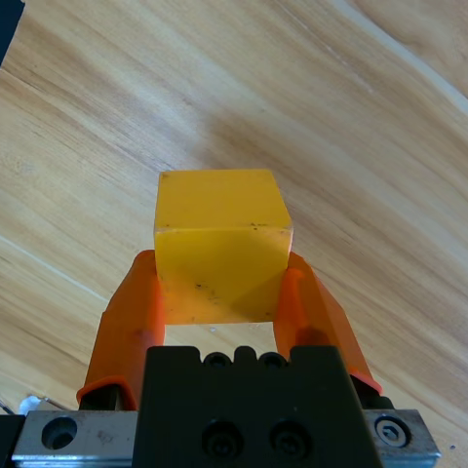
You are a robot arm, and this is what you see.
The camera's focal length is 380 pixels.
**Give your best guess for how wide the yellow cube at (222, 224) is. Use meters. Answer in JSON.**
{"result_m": 0.042}

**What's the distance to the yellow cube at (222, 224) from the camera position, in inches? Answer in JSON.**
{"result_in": 4.6}

